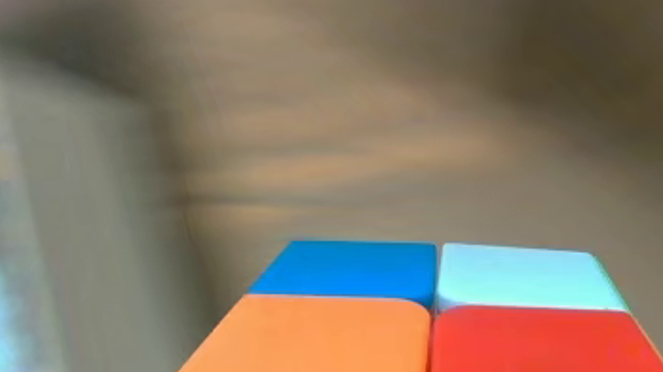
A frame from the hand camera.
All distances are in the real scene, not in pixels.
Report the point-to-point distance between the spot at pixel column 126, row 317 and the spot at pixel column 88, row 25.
About 15.6 centimetres.
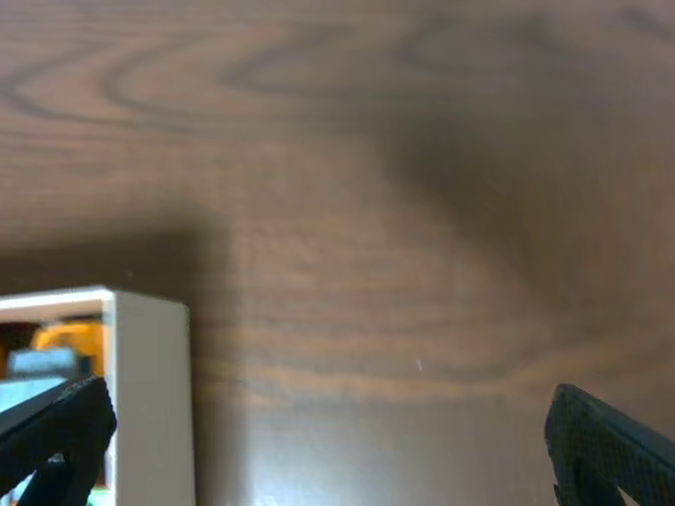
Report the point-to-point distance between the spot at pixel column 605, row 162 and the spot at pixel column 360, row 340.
About 21.1 centimetres.
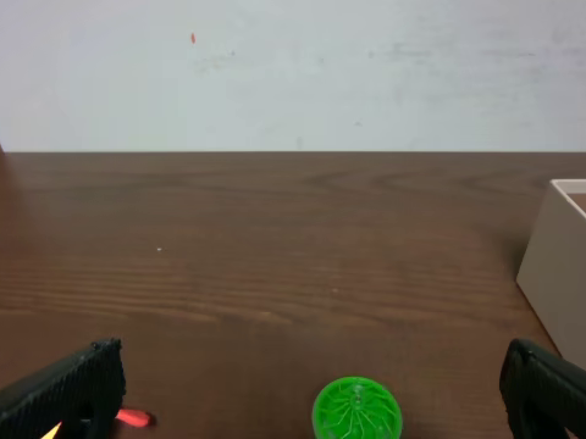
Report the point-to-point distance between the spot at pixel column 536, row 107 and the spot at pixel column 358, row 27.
About 27.5 centimetres.
